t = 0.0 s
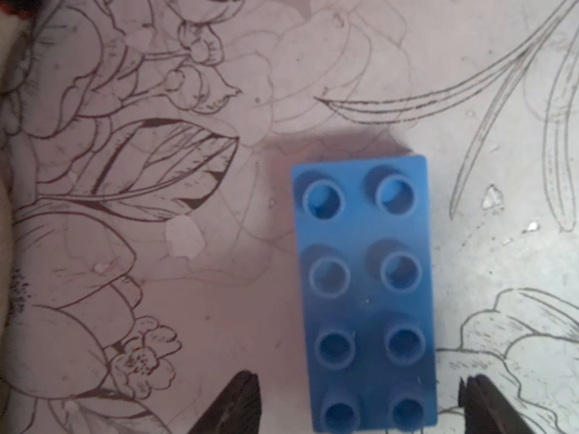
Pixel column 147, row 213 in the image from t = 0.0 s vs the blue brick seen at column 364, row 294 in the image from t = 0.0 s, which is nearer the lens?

blue brick seen at column 364, row 294 in the image from t = 0.0 s

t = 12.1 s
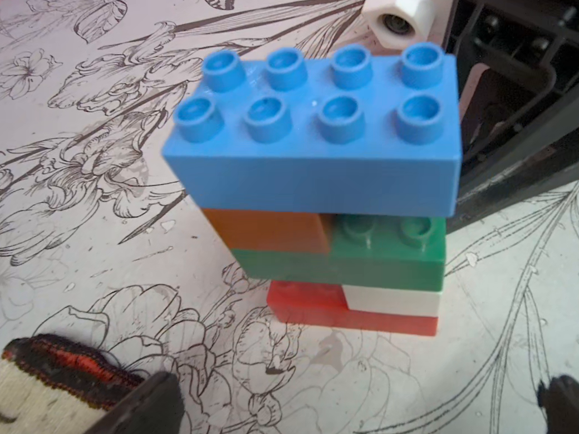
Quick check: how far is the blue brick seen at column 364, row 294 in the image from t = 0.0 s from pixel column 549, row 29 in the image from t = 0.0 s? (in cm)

8.3

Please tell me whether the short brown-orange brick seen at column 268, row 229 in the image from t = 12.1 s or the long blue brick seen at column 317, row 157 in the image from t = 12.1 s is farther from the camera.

short brown-orange brick

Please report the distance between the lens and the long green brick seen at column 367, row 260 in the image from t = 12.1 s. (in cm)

10.5

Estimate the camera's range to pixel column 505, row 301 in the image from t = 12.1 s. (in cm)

14.1

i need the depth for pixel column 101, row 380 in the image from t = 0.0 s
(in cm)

13.5

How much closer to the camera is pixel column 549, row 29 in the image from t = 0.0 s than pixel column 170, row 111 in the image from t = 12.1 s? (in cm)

17.9

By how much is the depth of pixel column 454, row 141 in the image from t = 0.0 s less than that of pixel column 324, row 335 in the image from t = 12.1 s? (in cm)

5.9

